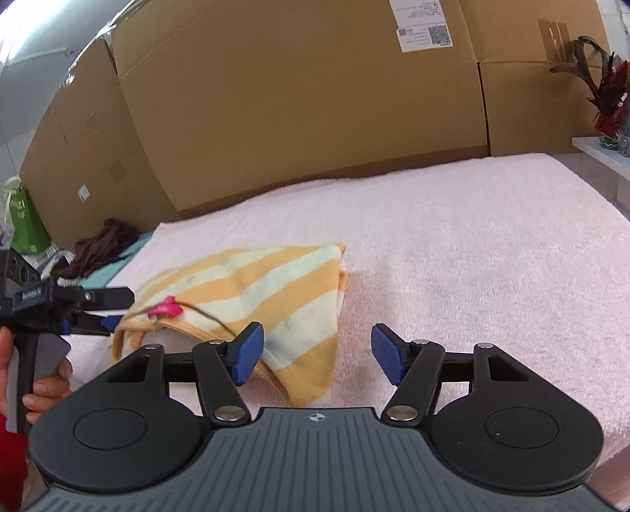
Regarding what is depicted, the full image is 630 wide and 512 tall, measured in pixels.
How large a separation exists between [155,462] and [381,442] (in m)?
0.044

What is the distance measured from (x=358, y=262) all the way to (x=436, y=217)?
0.101 m

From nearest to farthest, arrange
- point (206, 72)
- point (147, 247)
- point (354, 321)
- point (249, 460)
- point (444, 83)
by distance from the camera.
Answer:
point (249, 460) → point (354, 321) → point (444, 83) → point (206, 72) → point (147, 247)

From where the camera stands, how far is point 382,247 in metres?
0.282

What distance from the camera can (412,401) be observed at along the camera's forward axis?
2.39 inches

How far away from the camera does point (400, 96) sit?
0.392m

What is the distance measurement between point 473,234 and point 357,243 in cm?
11.9

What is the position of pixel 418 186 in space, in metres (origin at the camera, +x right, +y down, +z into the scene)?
(0.135, -0.098, 0.372)

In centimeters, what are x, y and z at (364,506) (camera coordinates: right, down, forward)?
(0.7, 3.9, 3.4)

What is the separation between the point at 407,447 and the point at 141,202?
80.1cm

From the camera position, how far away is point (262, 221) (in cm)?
45.3

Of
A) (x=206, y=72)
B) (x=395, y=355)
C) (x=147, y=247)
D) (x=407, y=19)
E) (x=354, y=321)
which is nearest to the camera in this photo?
(x=395, y=355)

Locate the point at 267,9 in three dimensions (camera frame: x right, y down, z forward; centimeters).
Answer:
(-8.2, -39.9, 33.8)

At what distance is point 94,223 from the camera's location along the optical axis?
765mm

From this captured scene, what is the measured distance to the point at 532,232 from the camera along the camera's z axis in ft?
0.707

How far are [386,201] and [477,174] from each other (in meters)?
0.136

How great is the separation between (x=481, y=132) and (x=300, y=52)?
0.316m

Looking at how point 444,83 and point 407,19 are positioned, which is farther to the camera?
point 444,83

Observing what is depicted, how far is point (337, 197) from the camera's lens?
1.423ft

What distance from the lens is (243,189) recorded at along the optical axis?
56.7 cm

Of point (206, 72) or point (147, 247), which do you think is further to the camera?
point (147, 247)

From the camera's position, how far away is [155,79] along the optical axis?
0.439 metres
